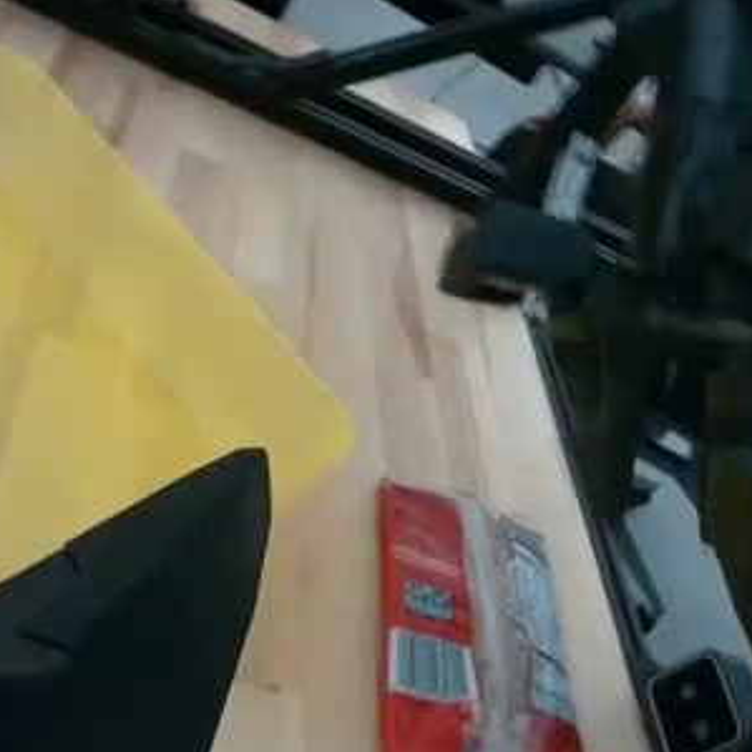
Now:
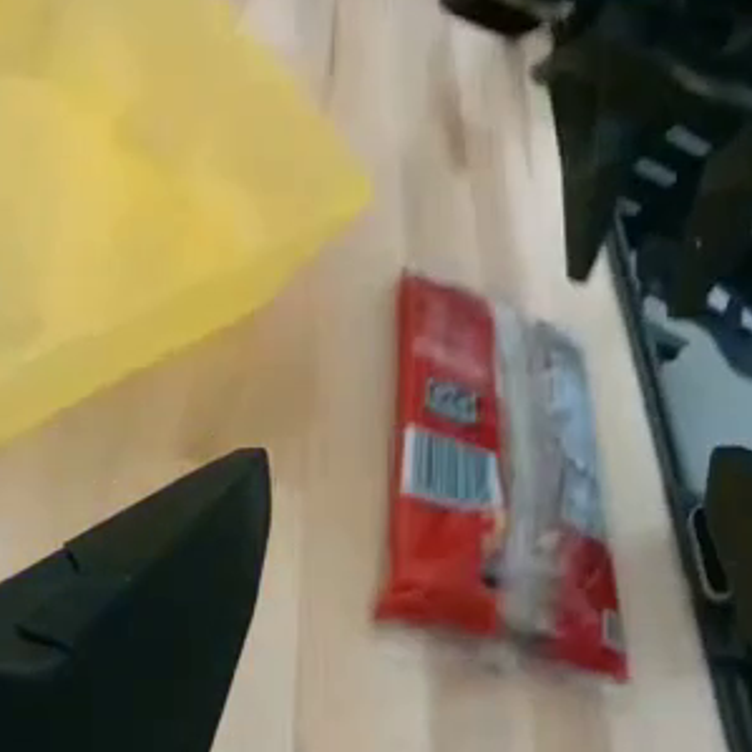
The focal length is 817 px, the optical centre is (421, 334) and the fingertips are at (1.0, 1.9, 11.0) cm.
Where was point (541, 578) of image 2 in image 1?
out of view
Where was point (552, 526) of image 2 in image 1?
[523, 711]
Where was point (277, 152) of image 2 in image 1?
[273, 394]
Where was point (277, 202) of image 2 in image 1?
[272, 436]
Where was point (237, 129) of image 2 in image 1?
[238, 374]
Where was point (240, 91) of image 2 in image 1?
[240, 344]
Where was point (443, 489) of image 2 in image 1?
[425, 685]
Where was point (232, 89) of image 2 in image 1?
[234, 342]
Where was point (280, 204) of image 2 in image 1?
[275, 438]
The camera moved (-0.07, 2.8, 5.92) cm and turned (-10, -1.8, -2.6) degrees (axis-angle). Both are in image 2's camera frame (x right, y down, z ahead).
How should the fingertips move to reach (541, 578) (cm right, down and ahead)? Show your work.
Same point in image 1: out of view, so can't triangulate
Estimated depth ≈ 29.0 cm
Right of the camera = (x − centre x) × depth / focal length = (541 − 421) × 29.0 / 817 = 4.3 cm
Down from the camera = (y − centre y) × depth / focal length = (578 − 334) × 29.0 / 817 = 8.7 cm
From the fingertips = (right, down, depth) − fingertips = (4.3, 8.7, 29.0) − (1.0, 1.9, 11.0) = (3.3, 6.8, 18.0) cm
Would the fingertips close on that exact spot? no
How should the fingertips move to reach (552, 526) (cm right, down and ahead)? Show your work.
Same point in image 1: (523, 711)
Lens distortion: small, but the parallax is too slight for a reliable depth
Estimated depth ≈ 30.8 cm
Right of the camera = (x − centre x) × depth / focal length = (552 − 421) × 30.8 / 817 = 4.9 cm
Down from the camera = (y − centre y) × depth / focal length = (526 − 334) × 30.8 / 817 = 7.2 cm
From the fingertips = (right, down, depth) − fingertips = (4.9, 7.2, 30.8) − (1.0, 1.9, 11.0) = (3.9, 5.3, 19.8) cm
Would the fingertips close on that exact spot? no
